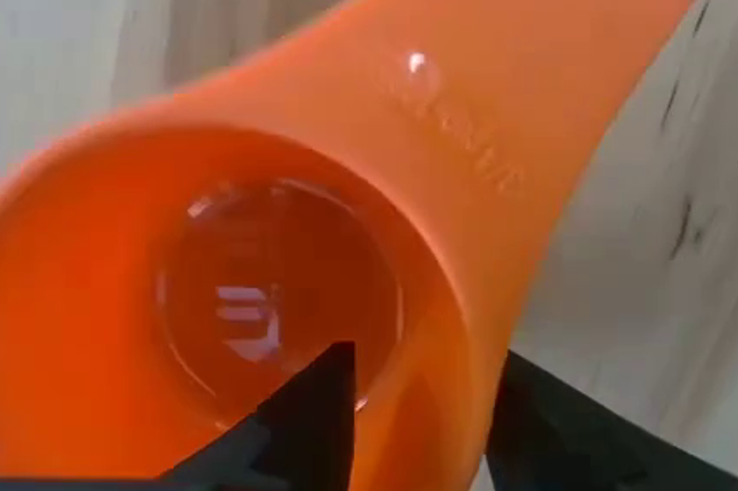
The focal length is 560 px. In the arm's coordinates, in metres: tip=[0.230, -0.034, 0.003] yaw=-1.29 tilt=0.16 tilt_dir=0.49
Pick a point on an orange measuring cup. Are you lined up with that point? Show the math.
Orange measuring cup: pixel (231, 285)
Where the gripper would land: (423, 369)
Error right in the picture ≈ -0.041 m
Error up in the picture ≈ 0.014 m
Picture right, in the arm's axes = (cos(yaw), sin(yaw)) = (cos(-1.29), sin(-1.29)) = (0.277, -0.961)
Picture up, in the arm's axes = (-sin(yaw), cos(yaw)) = (0.961, 0.277)
Move = error right × picture right + error up × picture up = -0.041 × (0.277, -0.961) + 0.014 × (0.961, 0.277) = (0.002, 0.043) m
Target = tip + move = (0.230, -0.034) + (0.002, 0.043) = (0.232, 0.009) m
Distance to move = √(0.002² + 0.043²) = 0.043 m
Lined up (within 0.02 m)? 0.043 ≥ 0.02, so no
